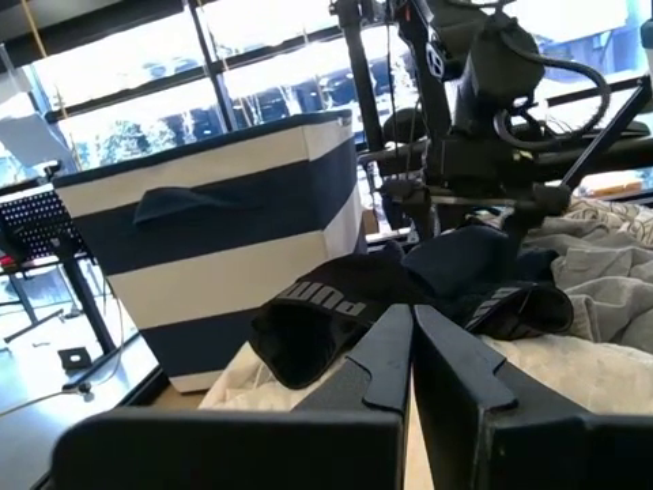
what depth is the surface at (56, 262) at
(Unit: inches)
87.5 in, roughly.
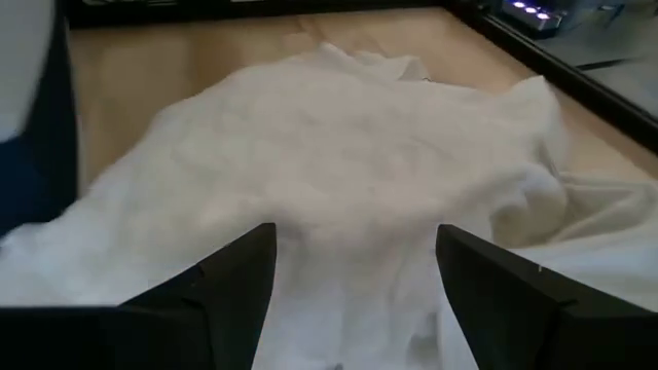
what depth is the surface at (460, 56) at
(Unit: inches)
17.1 in, roughly.
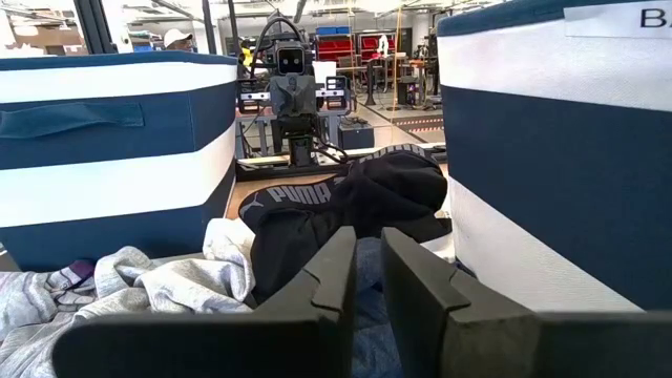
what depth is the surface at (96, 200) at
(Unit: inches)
14.8 in, roughly.
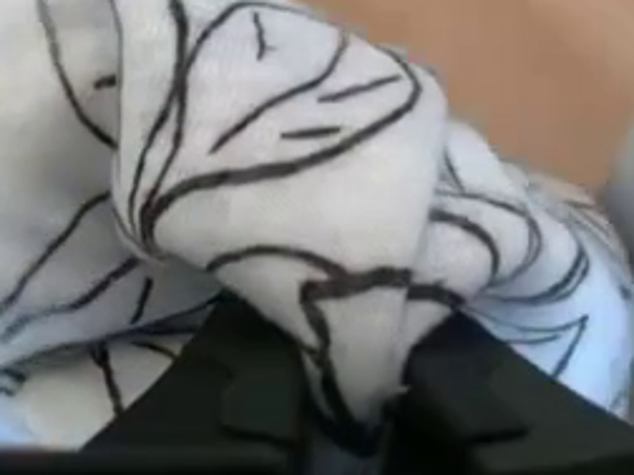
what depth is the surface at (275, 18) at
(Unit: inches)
3.6 in, roughly.
